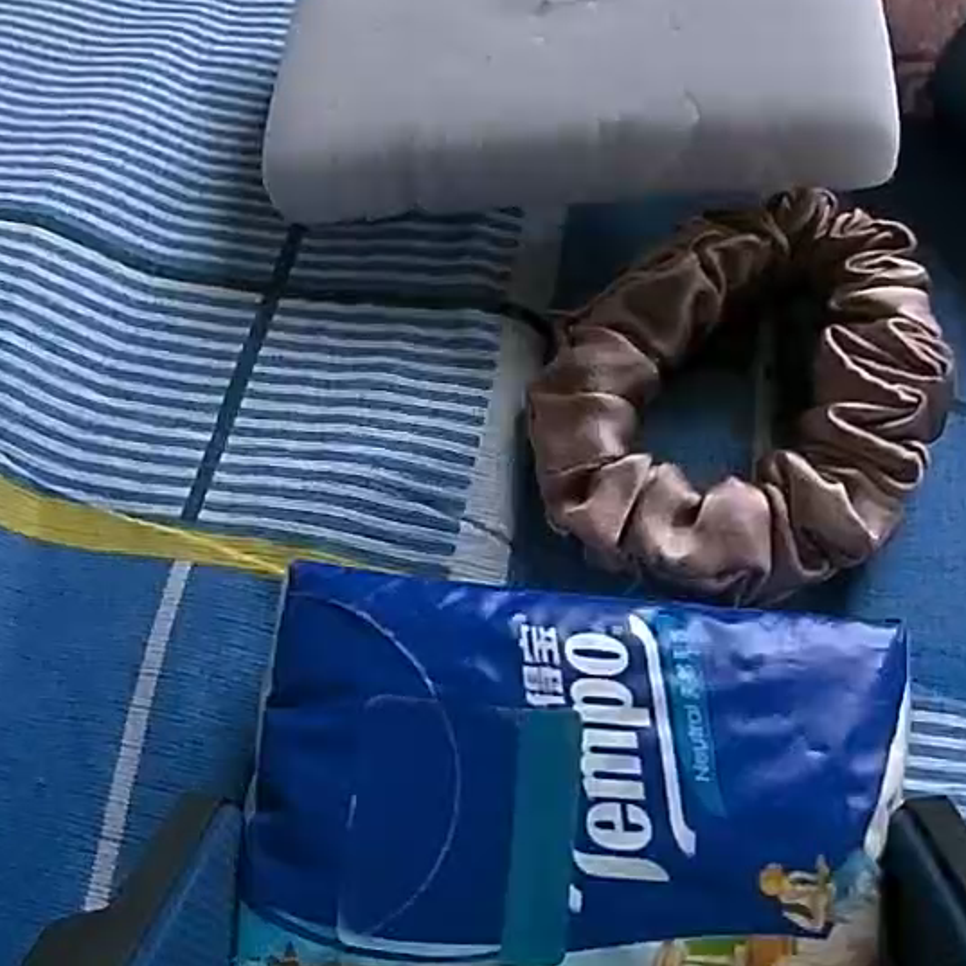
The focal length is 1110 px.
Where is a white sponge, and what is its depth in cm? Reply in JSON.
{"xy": [632, 40], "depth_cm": 15.7}
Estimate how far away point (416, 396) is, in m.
0.16
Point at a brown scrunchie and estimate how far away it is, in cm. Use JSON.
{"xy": [821, 502], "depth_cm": 14.3}
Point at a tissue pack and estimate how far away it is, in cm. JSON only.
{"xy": [601, 828], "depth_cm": 10.7}
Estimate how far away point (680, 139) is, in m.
0.15
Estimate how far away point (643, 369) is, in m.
0.16
